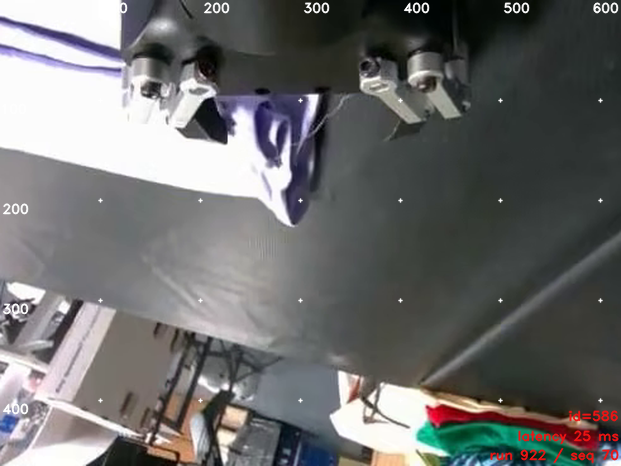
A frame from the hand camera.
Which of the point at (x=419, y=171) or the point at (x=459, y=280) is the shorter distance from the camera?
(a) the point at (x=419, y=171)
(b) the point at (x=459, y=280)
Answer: a
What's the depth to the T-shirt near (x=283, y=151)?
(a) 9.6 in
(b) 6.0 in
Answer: a
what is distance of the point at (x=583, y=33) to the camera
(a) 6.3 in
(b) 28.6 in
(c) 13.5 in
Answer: a
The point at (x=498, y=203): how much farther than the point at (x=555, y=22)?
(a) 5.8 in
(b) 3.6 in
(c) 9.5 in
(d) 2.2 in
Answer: b
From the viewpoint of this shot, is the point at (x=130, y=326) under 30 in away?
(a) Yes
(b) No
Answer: b
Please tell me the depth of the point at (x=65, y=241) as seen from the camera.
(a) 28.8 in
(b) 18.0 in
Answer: b
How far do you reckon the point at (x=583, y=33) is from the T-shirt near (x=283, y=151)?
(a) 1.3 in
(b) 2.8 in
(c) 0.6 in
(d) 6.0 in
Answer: d
